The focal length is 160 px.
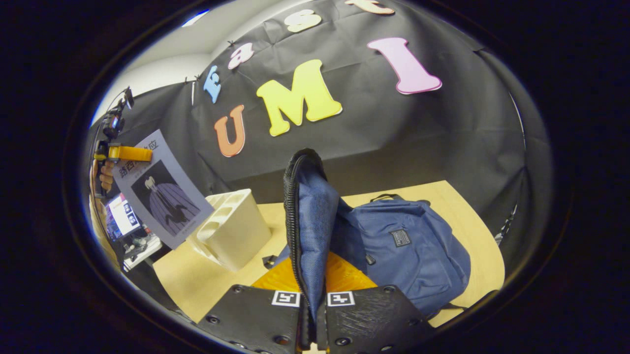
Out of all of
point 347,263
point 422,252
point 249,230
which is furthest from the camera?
point 249,230

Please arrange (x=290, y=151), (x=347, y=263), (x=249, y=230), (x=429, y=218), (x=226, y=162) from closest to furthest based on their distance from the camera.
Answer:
(x=347, y=263)
(x=429, y=218)
(x=249, y=230)
(x=290, y=151)
(x=226, y=162)

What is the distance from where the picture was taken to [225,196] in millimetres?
526

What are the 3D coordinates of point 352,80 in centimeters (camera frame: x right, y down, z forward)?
(15.4, -48.5, 47.2)

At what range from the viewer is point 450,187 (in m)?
0.442

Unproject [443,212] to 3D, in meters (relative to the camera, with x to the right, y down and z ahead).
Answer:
(0.374, 0.065, 0.348)

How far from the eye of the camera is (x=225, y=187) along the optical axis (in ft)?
3.499

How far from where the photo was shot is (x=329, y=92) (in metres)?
0.539

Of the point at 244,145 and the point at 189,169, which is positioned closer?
the point at 244,145

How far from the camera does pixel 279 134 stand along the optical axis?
28.43 inches

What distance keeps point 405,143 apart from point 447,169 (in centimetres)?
21.3

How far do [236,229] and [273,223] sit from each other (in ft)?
0.776

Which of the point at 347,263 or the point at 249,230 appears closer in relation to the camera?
the point at 347,263

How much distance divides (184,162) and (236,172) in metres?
0.683

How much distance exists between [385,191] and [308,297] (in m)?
0.607

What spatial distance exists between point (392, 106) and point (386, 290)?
61.1 centimetres

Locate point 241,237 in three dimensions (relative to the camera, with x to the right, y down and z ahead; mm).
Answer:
(-197, 145, 405)

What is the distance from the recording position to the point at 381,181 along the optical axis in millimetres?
595

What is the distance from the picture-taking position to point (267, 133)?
752 mm

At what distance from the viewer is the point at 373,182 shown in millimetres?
609

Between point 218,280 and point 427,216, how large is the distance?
23.31 inches

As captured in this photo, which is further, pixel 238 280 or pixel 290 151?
pixel 290 151

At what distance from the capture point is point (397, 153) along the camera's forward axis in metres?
0.522
